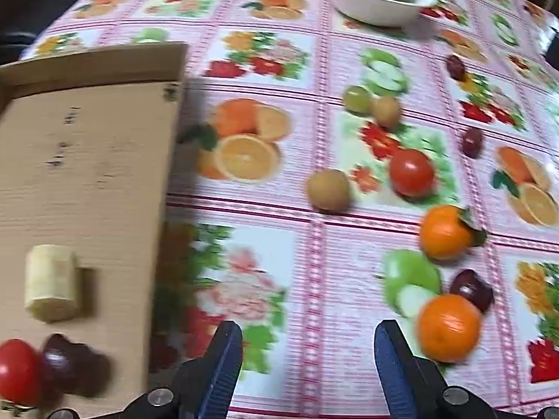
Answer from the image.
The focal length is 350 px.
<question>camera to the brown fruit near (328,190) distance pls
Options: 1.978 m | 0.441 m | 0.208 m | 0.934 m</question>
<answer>0.208 m</answer>
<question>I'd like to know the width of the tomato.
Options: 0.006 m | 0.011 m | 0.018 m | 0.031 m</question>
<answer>0.031 m</answer>
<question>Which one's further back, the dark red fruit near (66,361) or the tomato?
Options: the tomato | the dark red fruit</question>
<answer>the tomato</answer>
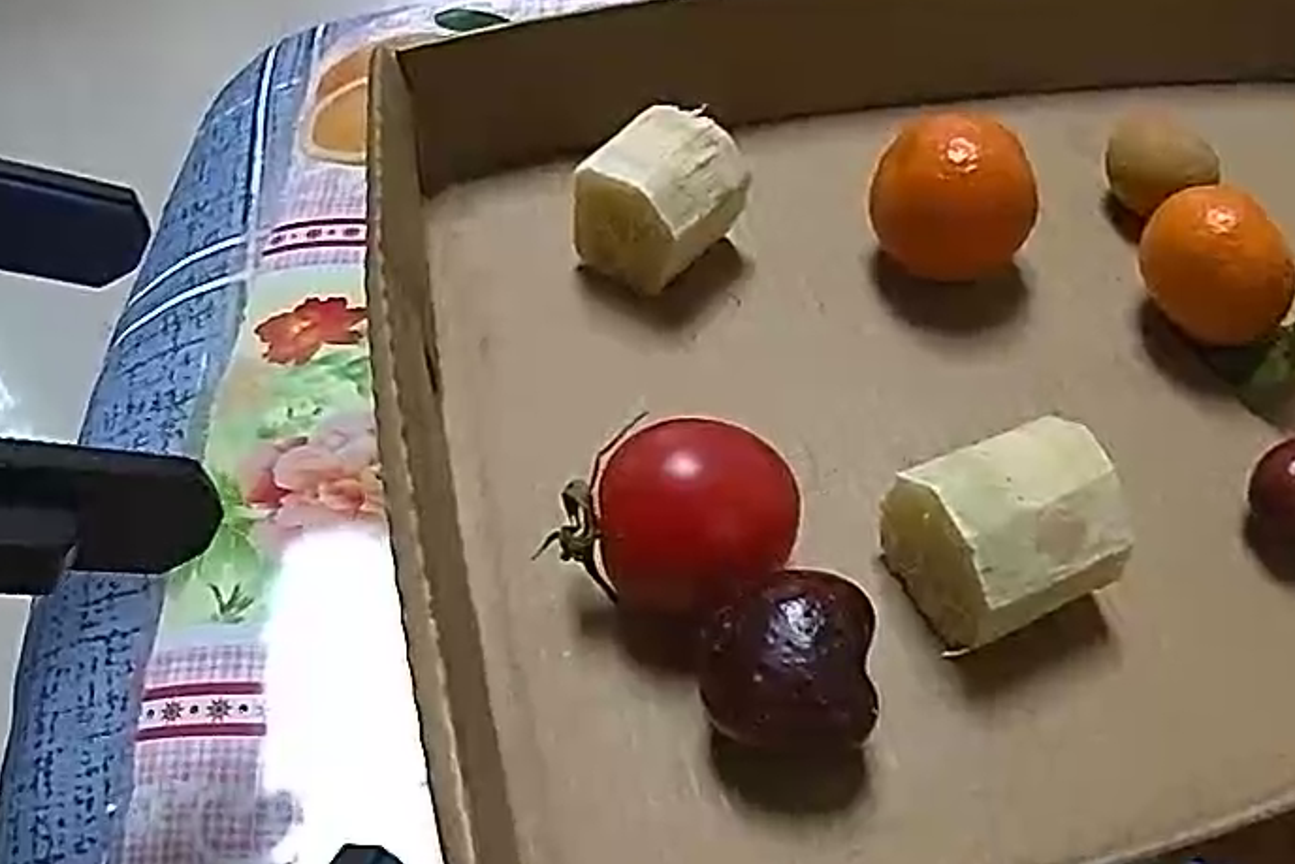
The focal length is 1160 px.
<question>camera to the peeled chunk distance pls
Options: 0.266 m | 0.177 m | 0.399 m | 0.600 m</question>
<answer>0.177 m</answer>
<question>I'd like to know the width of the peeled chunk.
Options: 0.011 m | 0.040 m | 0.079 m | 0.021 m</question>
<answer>0.040 m</answer>
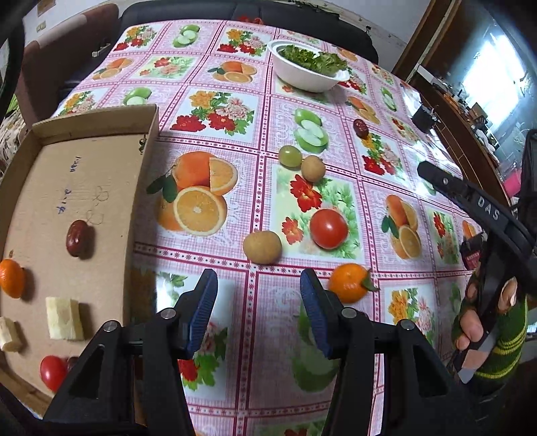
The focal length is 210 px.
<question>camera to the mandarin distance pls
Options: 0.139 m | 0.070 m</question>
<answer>0.139 m</answer>
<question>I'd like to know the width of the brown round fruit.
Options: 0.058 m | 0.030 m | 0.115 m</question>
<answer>0.030 m</answer>
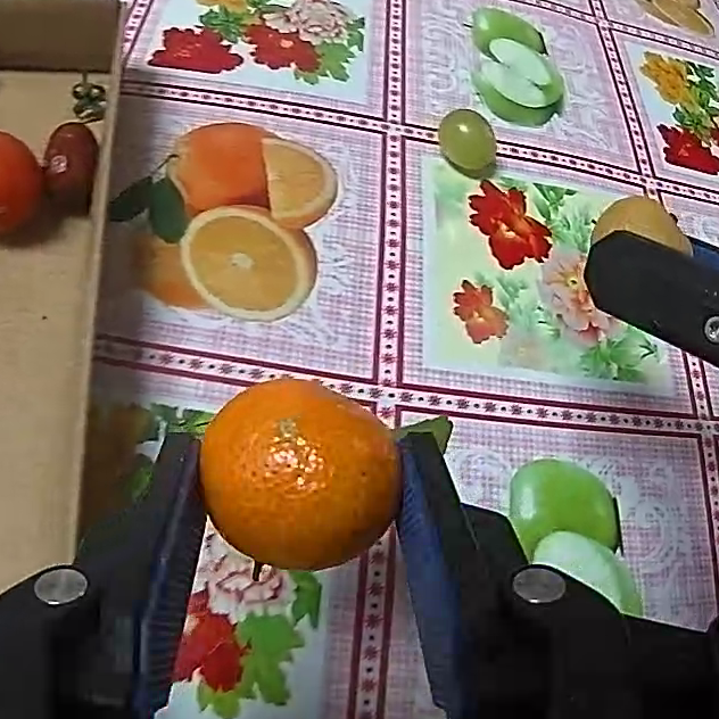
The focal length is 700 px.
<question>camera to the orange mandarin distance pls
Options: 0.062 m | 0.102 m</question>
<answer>0.102 m</answer>
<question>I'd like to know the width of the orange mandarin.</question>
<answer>0.032 m</answer>
